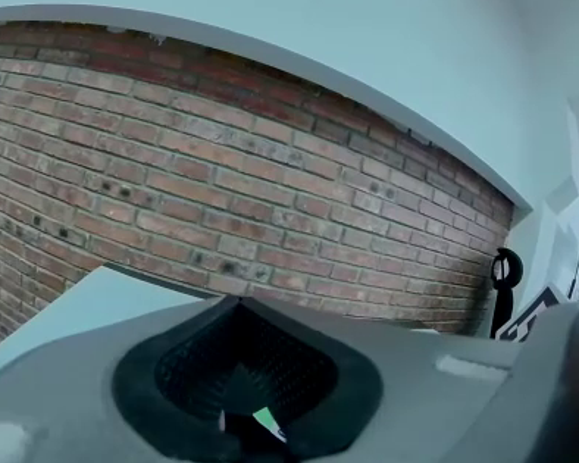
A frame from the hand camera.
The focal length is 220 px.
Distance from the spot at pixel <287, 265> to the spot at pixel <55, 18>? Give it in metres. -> approx. 1.039 m
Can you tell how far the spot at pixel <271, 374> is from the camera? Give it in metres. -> approx. 0.092 m
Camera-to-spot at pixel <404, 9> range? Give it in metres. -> approx. 0.488 m
